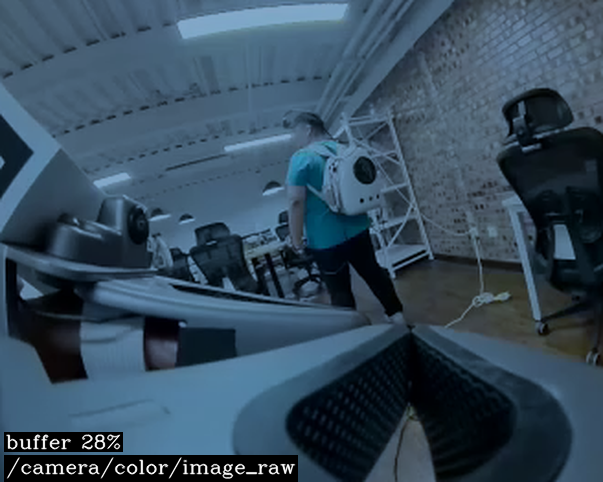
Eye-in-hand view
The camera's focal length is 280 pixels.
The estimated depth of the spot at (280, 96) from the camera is 3.91 metres.
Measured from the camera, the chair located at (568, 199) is 0.73 metres away.
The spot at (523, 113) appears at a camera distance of 0.72 metres.
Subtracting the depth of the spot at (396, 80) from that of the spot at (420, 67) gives -0.48 metres.
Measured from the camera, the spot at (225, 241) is 2.81 metres away.
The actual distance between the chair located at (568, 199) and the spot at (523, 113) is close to 0.42 metres.
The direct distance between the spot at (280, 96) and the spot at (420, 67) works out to 2.30 metres.
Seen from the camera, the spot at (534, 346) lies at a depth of 1.06 metres.
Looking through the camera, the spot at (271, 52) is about 2.99 metres away.
